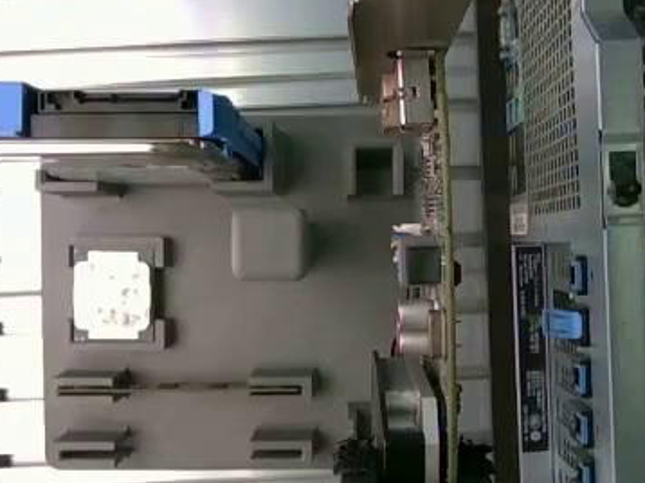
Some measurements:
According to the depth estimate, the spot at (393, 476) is 133 mm from the camera.
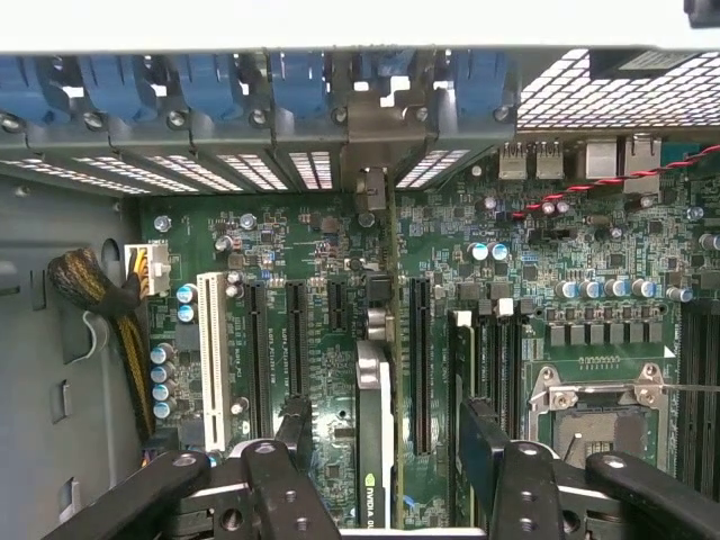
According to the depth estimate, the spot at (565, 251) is 226 mm from the camera.
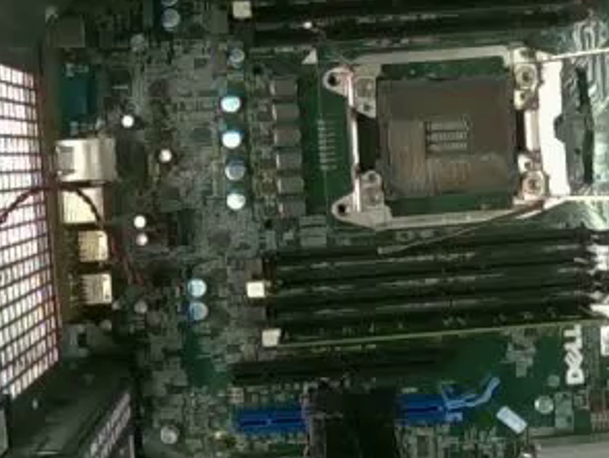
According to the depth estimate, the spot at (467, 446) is 364 mm from the camera.
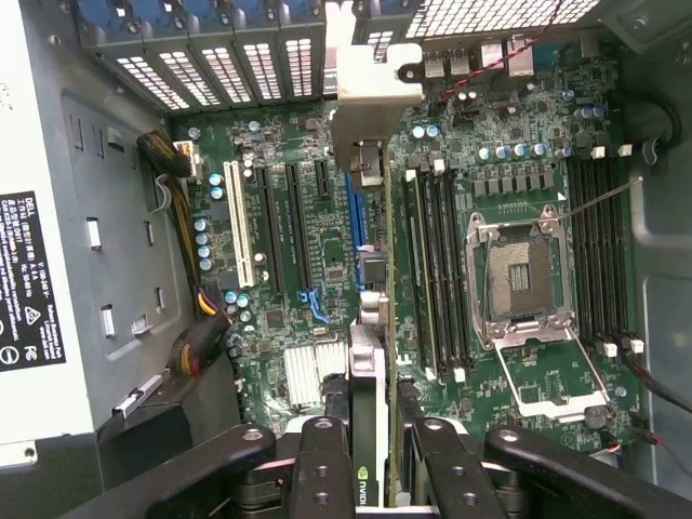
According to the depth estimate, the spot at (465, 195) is 310 mm from the camera.
